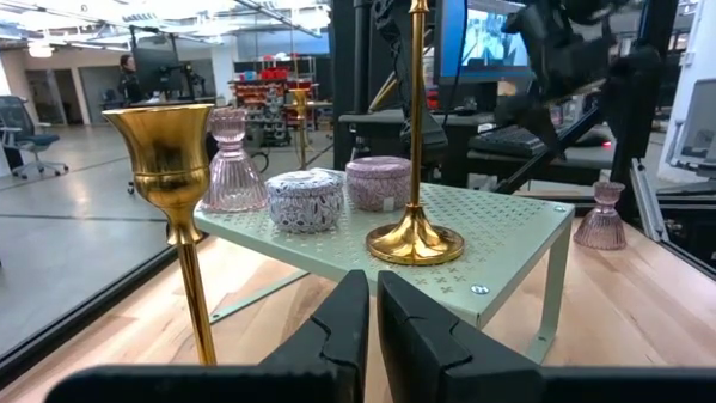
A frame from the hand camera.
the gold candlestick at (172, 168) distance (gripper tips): 8 centimeters
